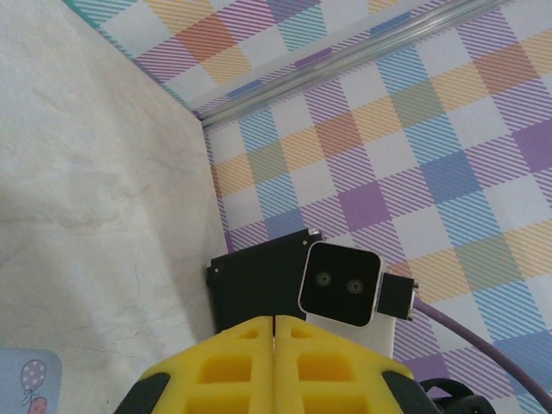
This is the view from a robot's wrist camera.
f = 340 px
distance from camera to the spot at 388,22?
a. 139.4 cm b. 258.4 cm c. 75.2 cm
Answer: c
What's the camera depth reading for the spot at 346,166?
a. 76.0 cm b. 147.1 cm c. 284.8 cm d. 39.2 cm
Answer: a
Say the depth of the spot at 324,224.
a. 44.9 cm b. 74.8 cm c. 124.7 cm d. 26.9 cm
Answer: b
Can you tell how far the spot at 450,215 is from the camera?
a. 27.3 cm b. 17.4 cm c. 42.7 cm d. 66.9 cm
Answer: d
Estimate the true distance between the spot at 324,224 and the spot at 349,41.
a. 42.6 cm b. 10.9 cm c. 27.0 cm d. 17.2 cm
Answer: a
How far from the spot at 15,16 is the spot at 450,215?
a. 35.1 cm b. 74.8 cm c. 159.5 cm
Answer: b
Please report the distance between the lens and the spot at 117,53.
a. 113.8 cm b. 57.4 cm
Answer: b
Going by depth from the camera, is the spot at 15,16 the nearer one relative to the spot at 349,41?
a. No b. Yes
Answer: b
